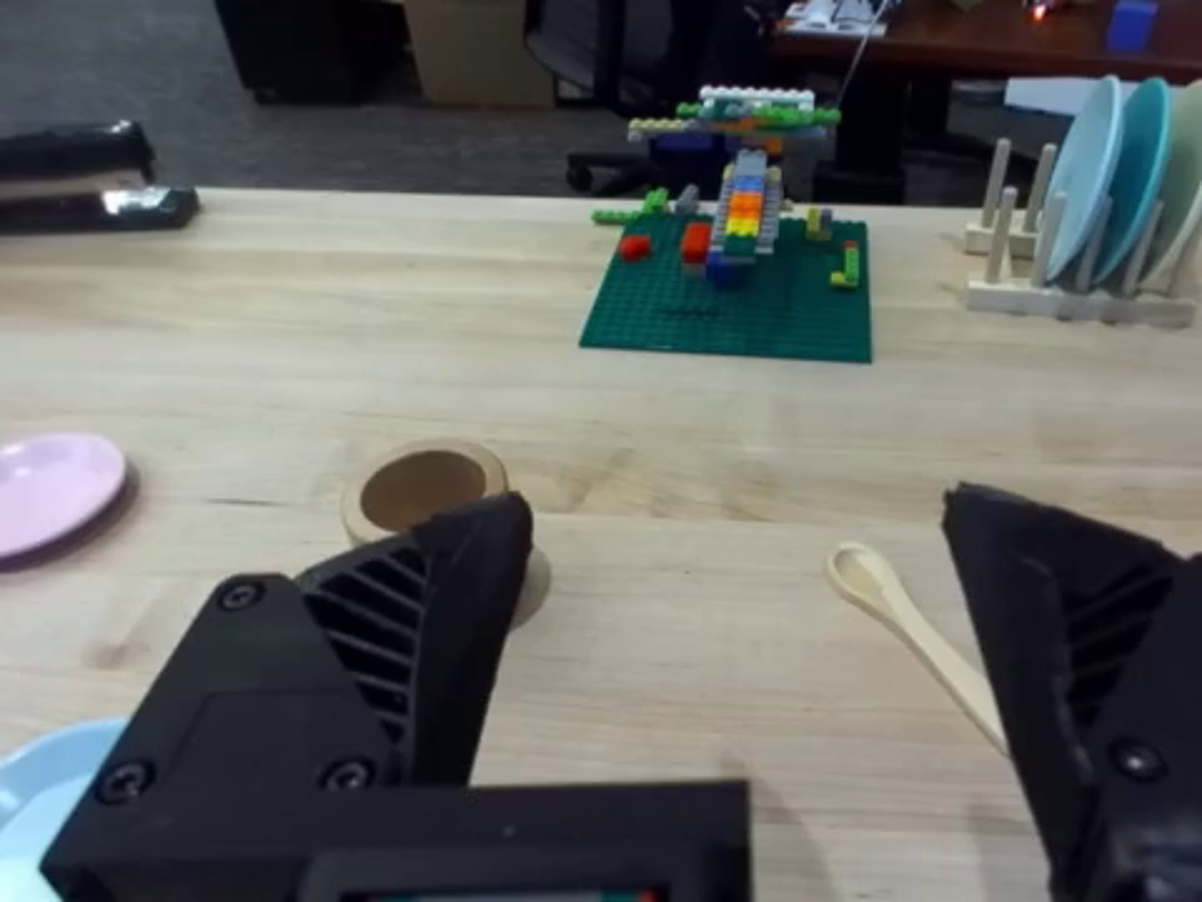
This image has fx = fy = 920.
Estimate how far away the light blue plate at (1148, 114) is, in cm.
49.0
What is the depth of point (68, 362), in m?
0.489
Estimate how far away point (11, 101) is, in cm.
294.4
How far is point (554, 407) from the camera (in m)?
0.463
